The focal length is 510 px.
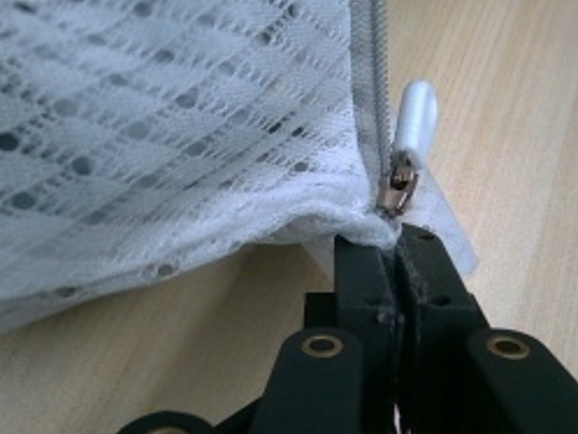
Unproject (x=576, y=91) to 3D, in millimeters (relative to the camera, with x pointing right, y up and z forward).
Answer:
(95, 42, 159)

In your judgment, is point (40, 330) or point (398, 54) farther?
point (398, 54)

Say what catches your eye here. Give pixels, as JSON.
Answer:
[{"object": "white mesh bag", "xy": [82, 107]}]

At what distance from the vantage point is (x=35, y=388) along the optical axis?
0.106 m

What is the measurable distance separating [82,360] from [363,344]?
2.57 inches

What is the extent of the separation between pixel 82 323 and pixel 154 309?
0.015m

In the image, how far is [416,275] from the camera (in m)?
0.081

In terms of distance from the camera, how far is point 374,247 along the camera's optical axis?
92 millimetres

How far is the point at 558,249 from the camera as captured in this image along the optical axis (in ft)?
0.454

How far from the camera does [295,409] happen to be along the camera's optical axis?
0.184ft

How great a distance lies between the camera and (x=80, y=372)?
10.8 cm

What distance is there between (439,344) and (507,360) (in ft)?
0.037

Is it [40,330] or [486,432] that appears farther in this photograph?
[40,330]

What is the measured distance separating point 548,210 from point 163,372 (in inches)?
4.49

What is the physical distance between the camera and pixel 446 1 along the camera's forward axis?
6.19 inches

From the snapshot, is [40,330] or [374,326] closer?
[374,326]

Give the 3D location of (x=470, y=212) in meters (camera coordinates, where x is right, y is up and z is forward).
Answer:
(0.051, 0.001, 0.137)

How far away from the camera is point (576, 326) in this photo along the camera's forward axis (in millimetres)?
132
